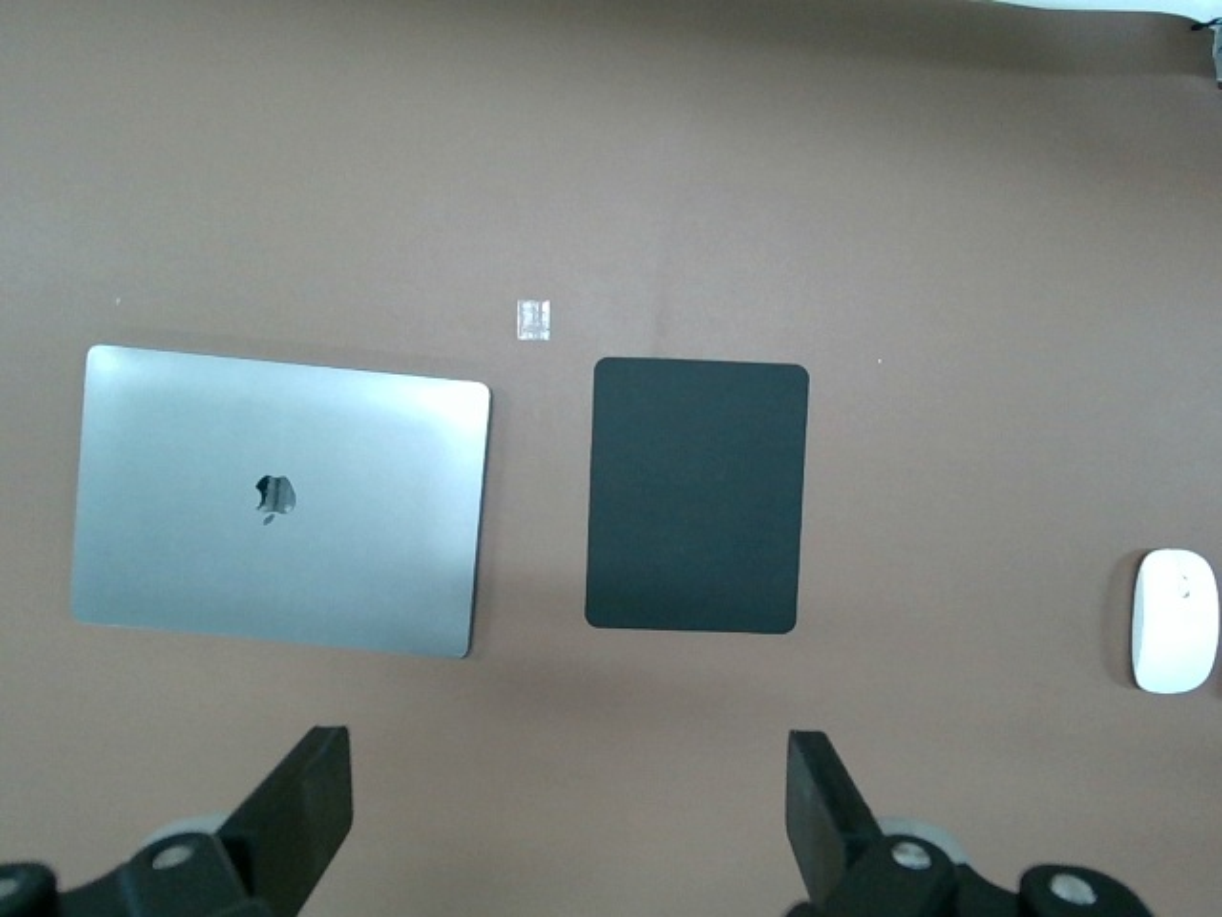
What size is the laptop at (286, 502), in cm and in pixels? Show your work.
Physical size ≈ 30.4 cm
Edge pixels: (78, 482), (477, 521)
Size in pixels = √((477 - 78)² + (521 - 482)²) = 401 px
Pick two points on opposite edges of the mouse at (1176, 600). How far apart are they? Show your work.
Physical size ≈ 11.1 cm
Edge pixels: (1176, 549), (1176, 692)
Size in pixels = 692 - 549 = 143 px
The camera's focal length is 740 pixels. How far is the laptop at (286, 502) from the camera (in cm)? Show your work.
Depth = focal length × physical size / size in pixels = 740 × 30.4 / 401 = 56.1 cm
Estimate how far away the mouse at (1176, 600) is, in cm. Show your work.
Depth = focal length × physical size / size in pixels = 740 × 11.1 / 143 = 57.4 cm
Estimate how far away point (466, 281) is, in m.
0.558
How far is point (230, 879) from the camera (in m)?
0.104
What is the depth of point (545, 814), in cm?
57.8
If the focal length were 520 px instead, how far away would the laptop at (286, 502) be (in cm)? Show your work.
Depth = focal length × physical size / size in pixels = 520 × 30.4 / 401 = 39.4 cm
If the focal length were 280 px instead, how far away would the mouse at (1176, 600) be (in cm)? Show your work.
Depth = focal length × physical size / size in pixels = 280 × 11.1 / 143 = 21.7 cm
